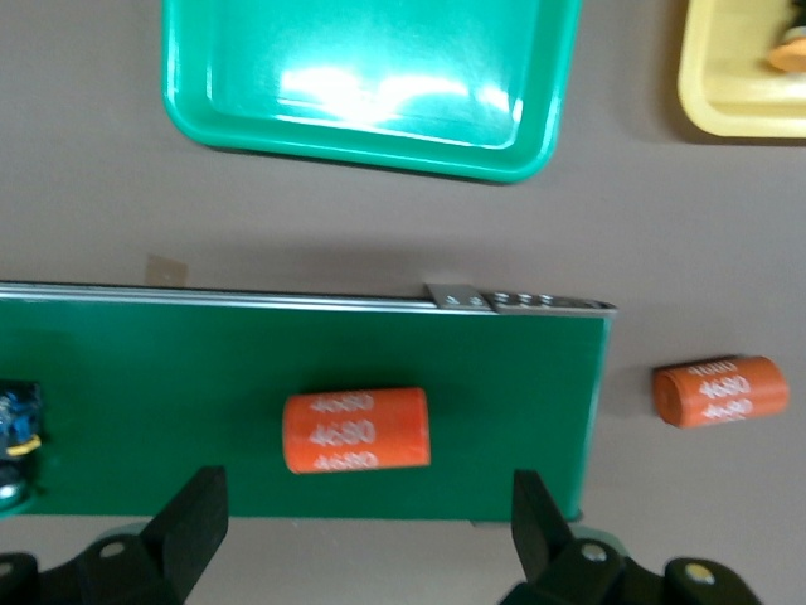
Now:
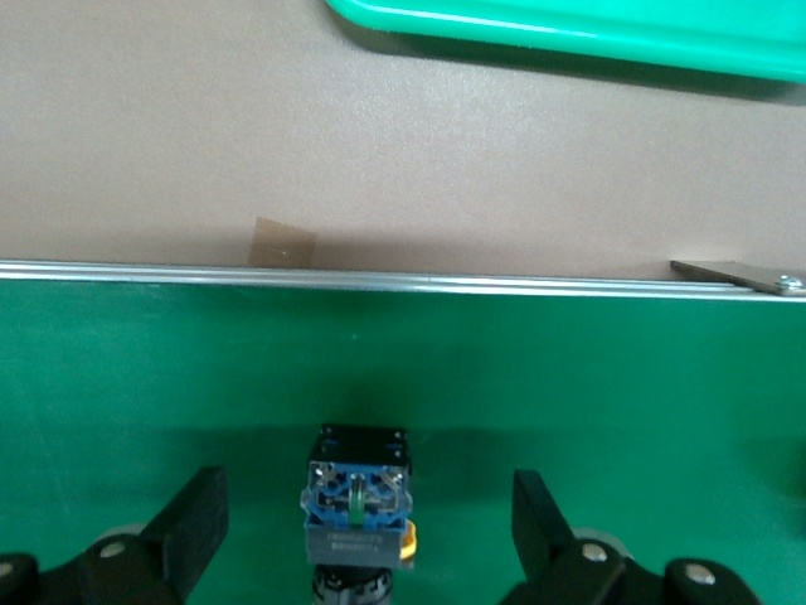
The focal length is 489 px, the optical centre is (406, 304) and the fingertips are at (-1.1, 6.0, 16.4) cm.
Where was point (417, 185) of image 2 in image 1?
[257, 235]
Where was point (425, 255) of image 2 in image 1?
[262, 279]
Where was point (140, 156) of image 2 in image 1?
[68, 214]
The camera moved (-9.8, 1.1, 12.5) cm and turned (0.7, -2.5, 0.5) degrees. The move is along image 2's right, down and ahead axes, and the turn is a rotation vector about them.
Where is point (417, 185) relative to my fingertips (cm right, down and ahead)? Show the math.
Same point in image 1: (257, 235)
Lens distortion: small
Corrected for the turn = (257, 235) rotated by (-0.7, 2.5, -0.5) degrees = (280, 243)
Disparity in x = 280 - 417 = -137 px
Pixels from centre = 280 - 406 = -126 px
Depth = (focal length × move right - pixels from centre × move ahead) / disparity = (489 × (-9.8) - (-126) × 12.5) / (-137) = (-4792.2 - (-1575)) / (-137) = -3217.2 / (-137) = 23.5 cm
Right of the camera = (x - centre x) × depth / focal length = (417 - 406) × 23.5 / 489 = 0.5 cm
Down from the camera = (y - centre y) × depth / focal length = (185 - 304) × 23.5 / 489 = -5.7 cm
Offset = (right, down, depth) - fingertips = (0.5, -5.7, 23.5) - (-1.1, 6.0, 16.4) = (1.6, -11.7, 7.1) cm
If I closed now, would that point be between the fingertips? no
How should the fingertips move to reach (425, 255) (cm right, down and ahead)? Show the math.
Same point in image 1: (262, 279)
Lens distortion: small
Corrected for the turn = (262, 279) rotated by (-0.7, 2.5, -0.5) degrees = (285, 286)
Disparity in x = 285 - 425 = -140 px
Pixels from centre = 285 - 406 = -121 px
Depth = (focal length × move right - pixels from centre × move ahead) / disparity = (489 × (-9.8) - (-121) × 12.5) / (-140) = (-4792.2 - (-1512.5)) / (-140) = -3279.7 / (-140) = 23.4 cm
Right of the camera = (x - centre x) × depth / focal length = (425 - 406) × 23.4 / 489 = 0.9 cm
Down from the camera = (y - centre y) × depth / focal length = (255 - 304) × 23.4 / 489 = -2.3 cm
Offset = (right, down, depth) - fingertips = (0.9, -2.3, 23.4) - (-1.1, 6.0, 16.4) = (2.0, -8.3, 7.0) cm
If I closed now, would that point be between the fingertips? no
